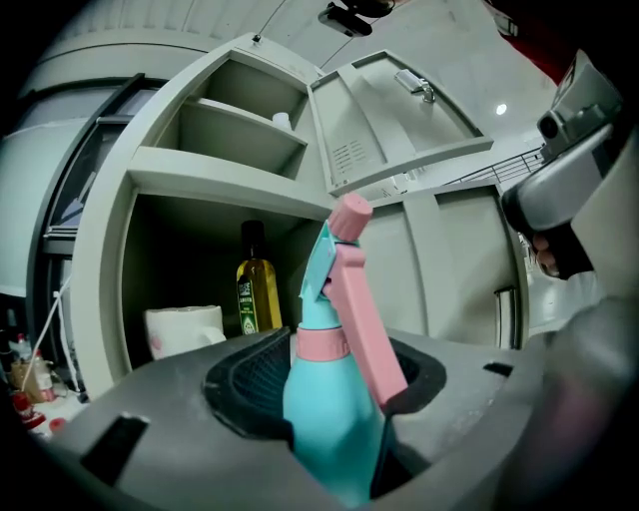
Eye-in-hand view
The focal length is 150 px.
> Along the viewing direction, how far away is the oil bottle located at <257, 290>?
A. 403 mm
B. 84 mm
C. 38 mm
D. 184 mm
D
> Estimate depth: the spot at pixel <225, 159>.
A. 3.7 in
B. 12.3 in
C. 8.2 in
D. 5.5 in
B
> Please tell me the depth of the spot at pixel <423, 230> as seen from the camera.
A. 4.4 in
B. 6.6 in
B
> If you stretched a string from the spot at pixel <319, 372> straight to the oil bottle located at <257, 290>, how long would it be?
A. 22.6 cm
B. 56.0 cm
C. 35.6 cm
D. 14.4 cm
D
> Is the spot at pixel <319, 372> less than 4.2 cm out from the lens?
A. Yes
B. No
B
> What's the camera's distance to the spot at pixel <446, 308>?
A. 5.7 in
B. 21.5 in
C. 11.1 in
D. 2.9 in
A
